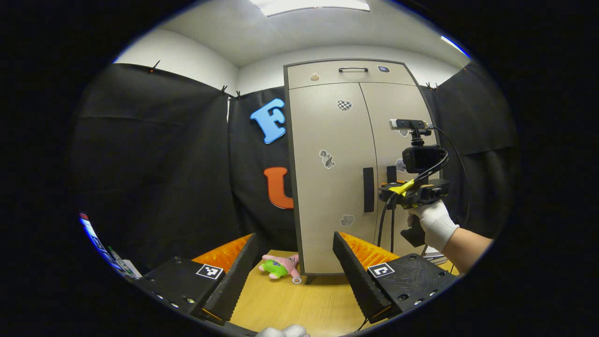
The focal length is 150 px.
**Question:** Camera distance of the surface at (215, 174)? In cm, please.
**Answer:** 83.5 centimetres

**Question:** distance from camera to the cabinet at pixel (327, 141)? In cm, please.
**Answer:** 44.4 centimetres

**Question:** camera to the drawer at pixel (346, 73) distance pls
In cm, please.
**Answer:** 41.8 centimetres

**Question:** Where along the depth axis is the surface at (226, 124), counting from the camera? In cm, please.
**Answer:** 93.5 centimetres

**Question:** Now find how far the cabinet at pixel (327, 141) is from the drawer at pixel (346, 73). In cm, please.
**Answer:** 31.5 centimetres

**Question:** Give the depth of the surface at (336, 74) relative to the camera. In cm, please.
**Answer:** 42.7 centimetres

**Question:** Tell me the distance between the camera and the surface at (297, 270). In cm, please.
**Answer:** 66.0 centimetres

